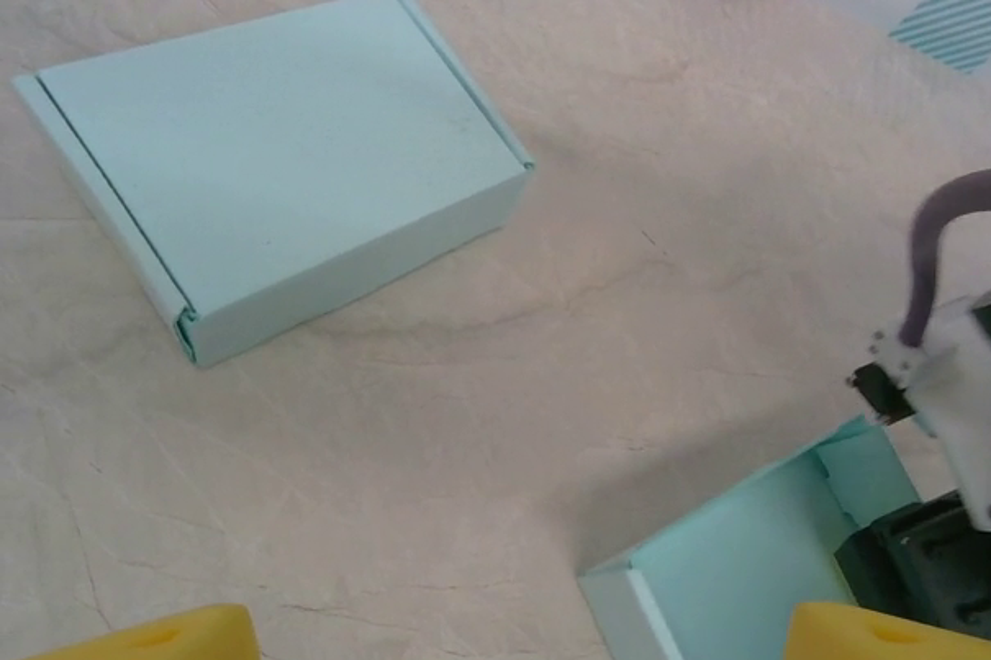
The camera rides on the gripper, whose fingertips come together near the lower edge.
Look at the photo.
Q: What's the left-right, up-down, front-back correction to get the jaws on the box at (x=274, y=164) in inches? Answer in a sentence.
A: Measured from the fingertips in the gripper frame, the box at (x=274, y=164) lies 3.4 inches left, 1.8 inches up and 6.9 inches forward.
